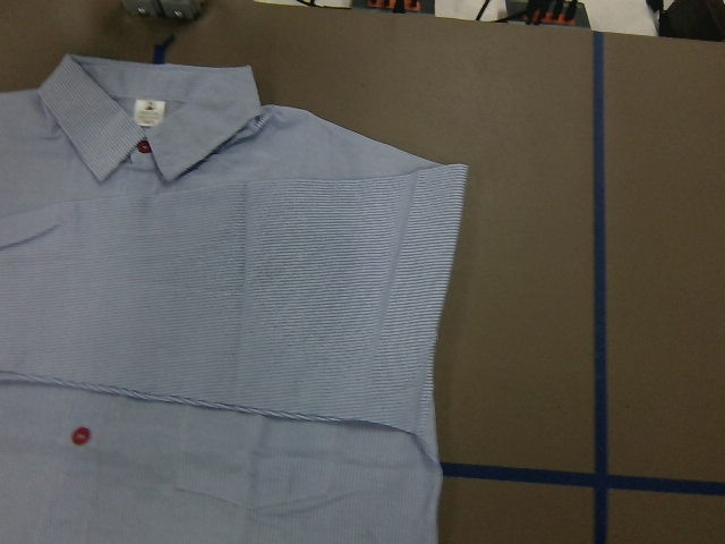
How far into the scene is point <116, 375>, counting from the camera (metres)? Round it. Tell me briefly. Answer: The camera sees point <116, 375> at a depth of 0.40m.
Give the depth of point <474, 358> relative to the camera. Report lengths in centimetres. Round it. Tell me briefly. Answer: The depth of point <474, 358> is 42cm.
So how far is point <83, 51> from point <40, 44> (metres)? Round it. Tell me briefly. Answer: The 3D distance between point <83, 51> and point <40, 44> comes to 0.04m.
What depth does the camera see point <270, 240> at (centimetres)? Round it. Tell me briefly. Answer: From the lens, point <270, 240> is about 43cm away.
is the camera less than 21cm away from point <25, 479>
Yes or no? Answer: No.
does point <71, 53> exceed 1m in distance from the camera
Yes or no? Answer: No.
